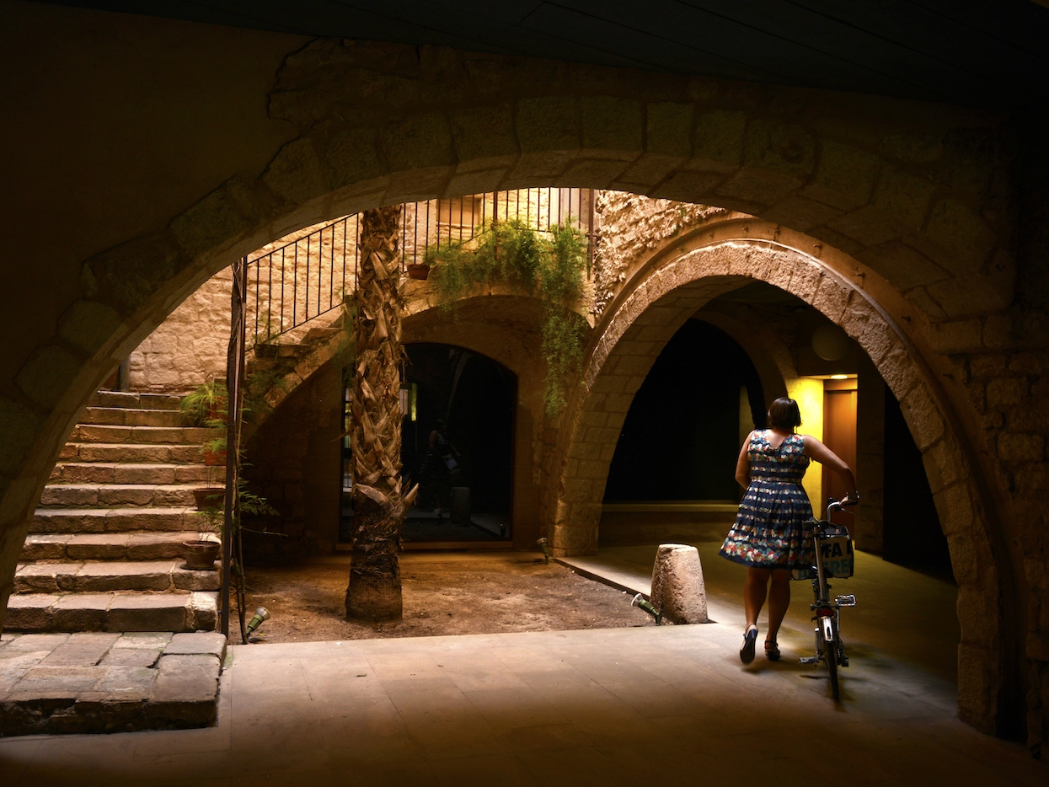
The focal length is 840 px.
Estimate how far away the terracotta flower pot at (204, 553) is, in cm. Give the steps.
Endpoints: (183, 545), (220, 545)
Physical span ≈ 21.2 cm
Span in the image = 220 - 183 = 37 px
Distance from the camera = focal length × physical span / span in the image = 840 × 21.2 / 37 = 481.3 cm
